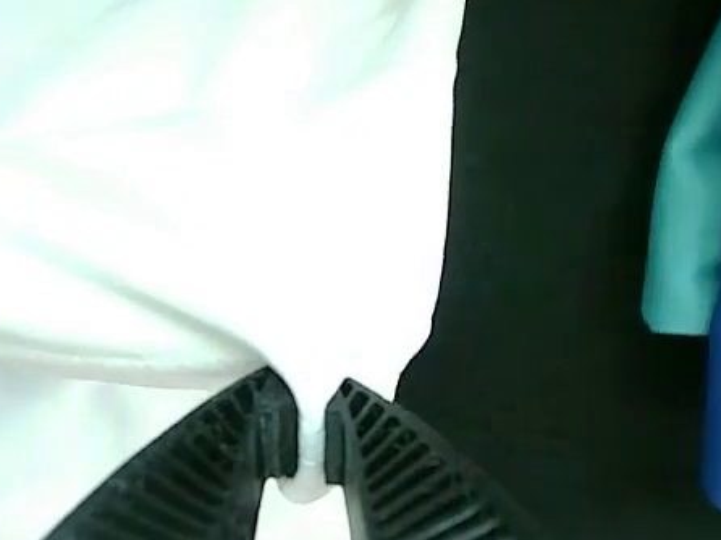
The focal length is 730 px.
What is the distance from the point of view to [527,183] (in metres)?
0.236

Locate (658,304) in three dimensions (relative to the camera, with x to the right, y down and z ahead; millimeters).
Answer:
(89, 10, 224)

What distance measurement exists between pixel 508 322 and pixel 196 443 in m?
0.153

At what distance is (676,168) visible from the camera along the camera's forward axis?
223 mm

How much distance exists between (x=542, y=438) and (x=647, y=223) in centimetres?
7.8

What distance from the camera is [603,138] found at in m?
0.235

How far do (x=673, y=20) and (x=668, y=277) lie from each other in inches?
3.13

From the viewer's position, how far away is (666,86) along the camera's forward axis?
0.234 m

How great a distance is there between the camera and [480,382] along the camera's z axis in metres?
0.244

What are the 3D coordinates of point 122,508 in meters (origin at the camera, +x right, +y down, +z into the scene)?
(-0.030, 0.030, 0.093)

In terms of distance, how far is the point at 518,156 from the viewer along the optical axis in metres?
0.234

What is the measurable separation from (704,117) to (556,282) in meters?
0.064

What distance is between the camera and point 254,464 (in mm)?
110

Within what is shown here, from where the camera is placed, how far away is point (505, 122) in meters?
0.233

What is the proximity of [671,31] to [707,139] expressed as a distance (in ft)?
0.125

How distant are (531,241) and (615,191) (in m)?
0.030

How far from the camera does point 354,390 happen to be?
0.125 meters

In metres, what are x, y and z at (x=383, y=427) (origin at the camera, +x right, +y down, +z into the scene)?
(0.004, 0.024, 0.114)
